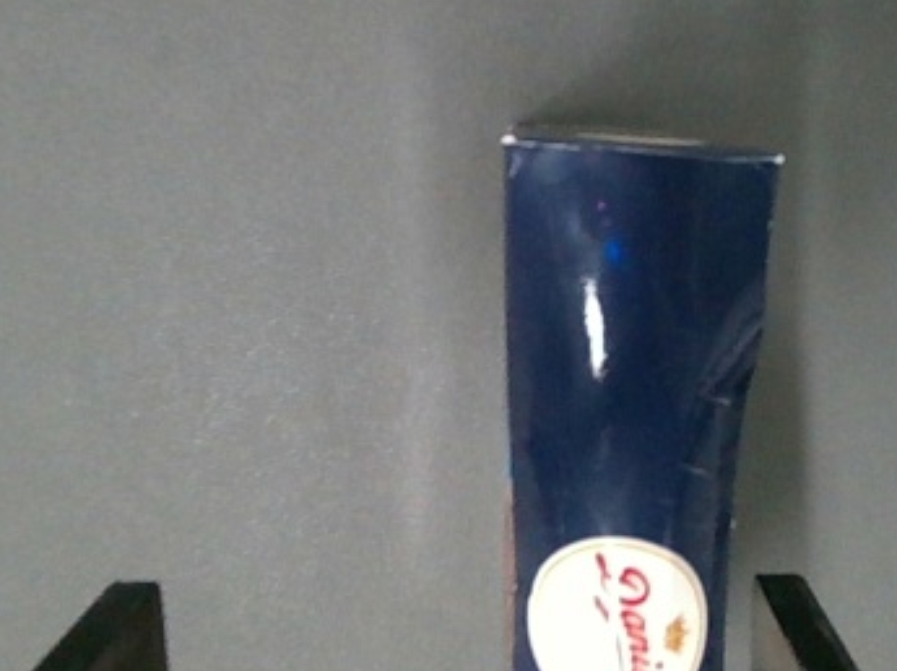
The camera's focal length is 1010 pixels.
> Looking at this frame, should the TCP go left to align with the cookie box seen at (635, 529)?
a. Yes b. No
b
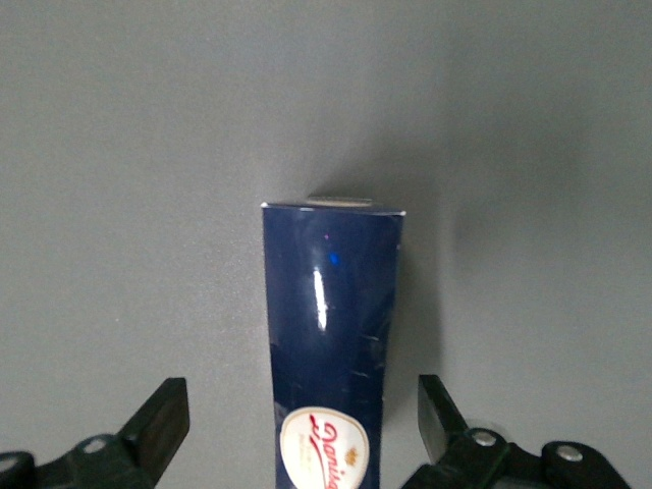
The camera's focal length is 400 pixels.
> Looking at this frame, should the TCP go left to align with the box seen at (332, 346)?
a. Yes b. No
b
